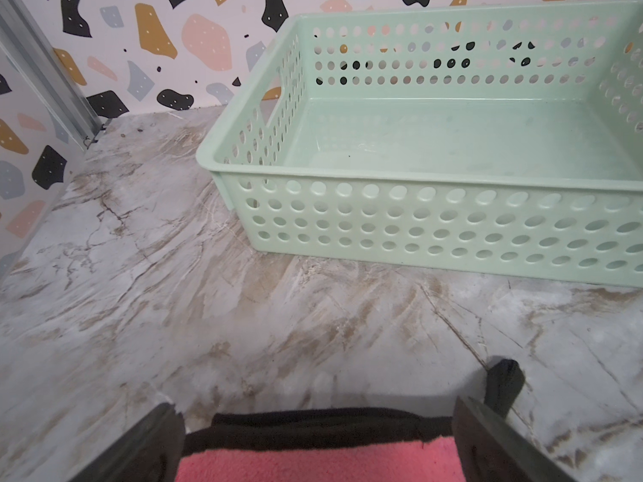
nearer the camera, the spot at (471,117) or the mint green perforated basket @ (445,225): the mint green perforated basket @ (445,225)
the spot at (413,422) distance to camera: 134 mm
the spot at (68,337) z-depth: 189 mm
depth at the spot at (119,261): 225 mm
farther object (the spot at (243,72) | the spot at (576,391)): the spot at (243,72)
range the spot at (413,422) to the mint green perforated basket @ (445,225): 98 mm
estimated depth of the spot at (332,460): 121 mm
